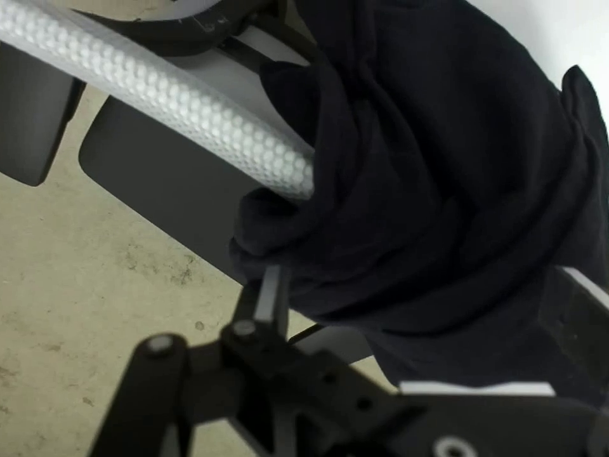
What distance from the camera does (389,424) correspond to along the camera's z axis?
78 millimetres

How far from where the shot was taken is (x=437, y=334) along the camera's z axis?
7.31 inches

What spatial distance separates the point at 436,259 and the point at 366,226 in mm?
32

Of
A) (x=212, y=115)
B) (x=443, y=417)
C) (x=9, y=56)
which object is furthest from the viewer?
(x=9, y=56)

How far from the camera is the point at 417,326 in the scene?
7.35 inches

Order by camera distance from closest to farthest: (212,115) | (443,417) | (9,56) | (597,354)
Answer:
(443,417)
(597,354)
(212,115)
(9,56)

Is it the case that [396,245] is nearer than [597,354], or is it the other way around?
[597,354]

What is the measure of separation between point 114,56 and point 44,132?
0.605 metres

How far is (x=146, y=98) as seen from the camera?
181mm

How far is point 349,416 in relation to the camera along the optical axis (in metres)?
0.082

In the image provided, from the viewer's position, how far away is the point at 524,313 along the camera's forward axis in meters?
0.177

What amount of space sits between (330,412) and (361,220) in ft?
0.333

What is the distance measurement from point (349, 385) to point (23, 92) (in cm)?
73.3

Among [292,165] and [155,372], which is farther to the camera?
[292,165]

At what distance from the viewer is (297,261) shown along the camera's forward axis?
18.0 centimetres

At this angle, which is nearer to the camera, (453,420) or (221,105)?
(453,420)

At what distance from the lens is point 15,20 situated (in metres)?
0.181

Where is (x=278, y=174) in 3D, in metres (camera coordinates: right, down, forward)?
(-0.010, -0.021, 0.180)

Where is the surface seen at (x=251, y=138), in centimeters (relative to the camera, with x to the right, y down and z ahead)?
(-2.0, -3.4, 17.7)

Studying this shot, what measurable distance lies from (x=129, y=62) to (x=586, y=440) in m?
0.181

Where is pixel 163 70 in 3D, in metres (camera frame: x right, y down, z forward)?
(-0.053, -0.060, 0.180)

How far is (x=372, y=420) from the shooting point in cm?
8.0

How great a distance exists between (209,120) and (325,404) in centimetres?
12.4
